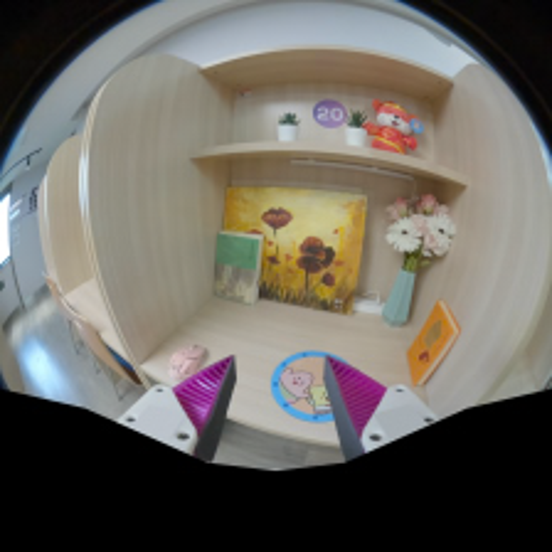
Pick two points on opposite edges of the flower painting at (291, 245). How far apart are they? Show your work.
Actual size: about 38.9 cm
Opposite edges: (285, 301), (298, 188)
Size in pixels = sqrt((298 - 285)^2 + (301 - 188)^2) = 114 px
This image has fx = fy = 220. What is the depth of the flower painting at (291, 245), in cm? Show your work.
Depth = focal length * actual size / size in pixels = 220 * 38.9 / 114 = 75.1 cm
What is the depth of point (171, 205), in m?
0.505
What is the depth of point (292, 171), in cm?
68.4
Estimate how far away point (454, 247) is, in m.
0.402
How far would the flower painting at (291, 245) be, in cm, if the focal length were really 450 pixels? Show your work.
Depth = focal length * actual size / size in pixels = 450 * 38.9 / 114 = 153.6 cm
